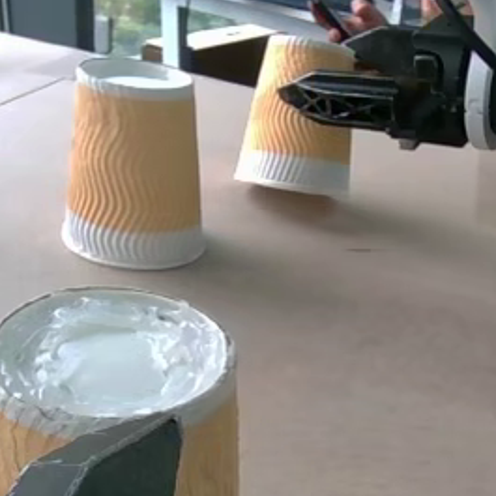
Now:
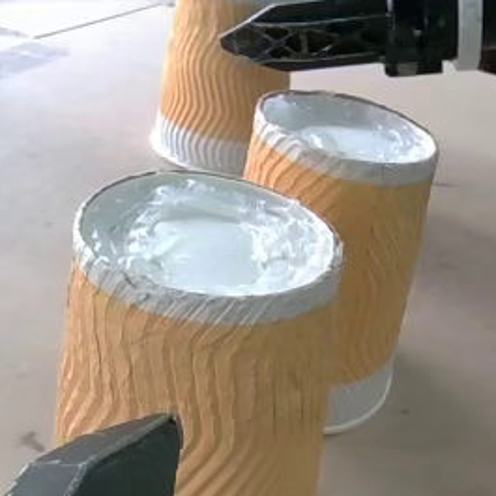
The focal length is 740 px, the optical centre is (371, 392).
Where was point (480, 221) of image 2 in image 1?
[401, 287]
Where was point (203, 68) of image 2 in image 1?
[108, 165]
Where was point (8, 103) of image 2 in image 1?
out of view
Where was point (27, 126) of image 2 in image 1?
out of view
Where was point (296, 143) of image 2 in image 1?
moved
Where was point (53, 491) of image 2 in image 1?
on the gripper
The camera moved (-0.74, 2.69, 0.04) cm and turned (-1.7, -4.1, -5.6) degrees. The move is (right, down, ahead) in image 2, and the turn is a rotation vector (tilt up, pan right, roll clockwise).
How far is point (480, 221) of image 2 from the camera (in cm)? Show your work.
Same point in image 1: (401, 287)
Lens distortion: small
Corrected for the turn = (401, 287) rotated by (1.7, 4.1, 5.6) degrees = (466, 270)
Parallax in y = 270 - 221 = 49 px
Pixels from centre = 270 - 392 = -122 px
Depth = (focal length · move down - pixels from centre · move ahead) / parallax = (740 · 2.69 - (-122) · 0.04) / 49 = (1990.6 - (-4.88)) / 49 = 1995.48 / 49 = 40.7 cm
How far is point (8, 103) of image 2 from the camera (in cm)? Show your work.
Same point in image 1: out of view, so can't triangulate
Depth ≈ 39.4 cm
